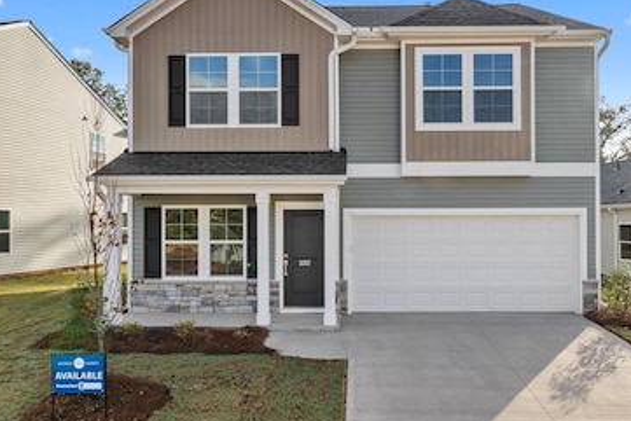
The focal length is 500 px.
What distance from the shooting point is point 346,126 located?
10769 millimetres

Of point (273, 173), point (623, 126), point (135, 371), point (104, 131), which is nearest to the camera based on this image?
point (135, 371)

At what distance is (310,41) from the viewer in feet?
34.1

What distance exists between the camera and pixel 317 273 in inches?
418

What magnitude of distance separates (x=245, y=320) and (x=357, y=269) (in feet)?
8.43

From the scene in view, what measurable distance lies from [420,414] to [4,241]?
16.7 m

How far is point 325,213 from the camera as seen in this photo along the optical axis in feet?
30.7

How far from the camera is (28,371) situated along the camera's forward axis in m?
7.13

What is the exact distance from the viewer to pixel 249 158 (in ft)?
33.4

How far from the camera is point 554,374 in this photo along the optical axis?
690 cm

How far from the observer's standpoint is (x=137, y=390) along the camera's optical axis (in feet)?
19.9

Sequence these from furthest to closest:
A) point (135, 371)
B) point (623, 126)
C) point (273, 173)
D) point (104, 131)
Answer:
point (623, 126), point (104, 131), point (273, 173), point (135, 371)

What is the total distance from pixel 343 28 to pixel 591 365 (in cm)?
761

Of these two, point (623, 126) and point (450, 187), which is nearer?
point (450, 187)

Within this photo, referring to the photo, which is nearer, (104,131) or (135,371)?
(135,371)

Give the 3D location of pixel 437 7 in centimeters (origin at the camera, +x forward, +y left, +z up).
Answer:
(1117, -277, 455)

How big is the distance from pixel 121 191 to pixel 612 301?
9876mm

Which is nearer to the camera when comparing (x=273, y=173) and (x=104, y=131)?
(x=273, y=173)

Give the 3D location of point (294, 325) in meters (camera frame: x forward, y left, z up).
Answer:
(9.43, 0.37, -2.17)

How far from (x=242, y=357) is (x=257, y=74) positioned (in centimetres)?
576

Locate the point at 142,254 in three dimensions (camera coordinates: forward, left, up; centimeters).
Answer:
(1081, 363, -92)

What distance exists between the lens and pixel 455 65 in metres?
10.2

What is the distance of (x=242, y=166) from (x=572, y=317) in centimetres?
739
